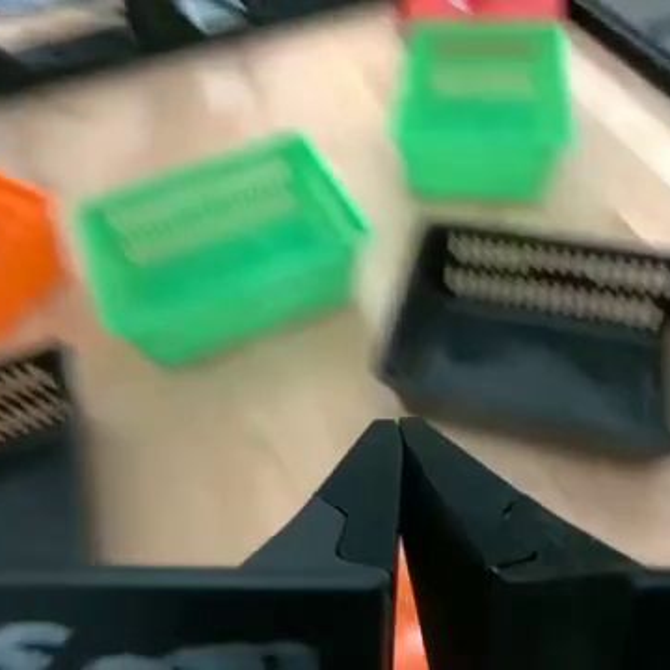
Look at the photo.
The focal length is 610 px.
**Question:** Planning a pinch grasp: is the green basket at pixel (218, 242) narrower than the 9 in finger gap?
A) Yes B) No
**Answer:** A

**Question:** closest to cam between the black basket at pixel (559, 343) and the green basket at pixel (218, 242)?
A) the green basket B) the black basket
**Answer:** B

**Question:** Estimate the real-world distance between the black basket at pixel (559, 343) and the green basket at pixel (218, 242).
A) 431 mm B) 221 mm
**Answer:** B

